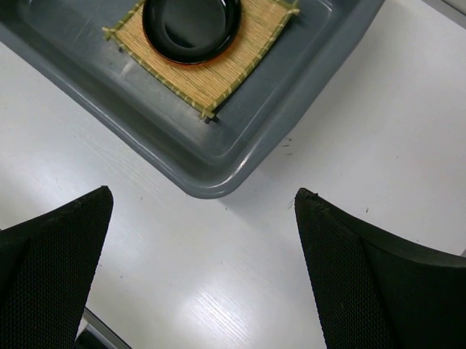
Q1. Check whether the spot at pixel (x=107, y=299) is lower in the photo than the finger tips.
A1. Yes.

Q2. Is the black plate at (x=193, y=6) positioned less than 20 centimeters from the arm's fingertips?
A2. No.

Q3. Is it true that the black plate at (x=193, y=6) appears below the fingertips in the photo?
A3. No.

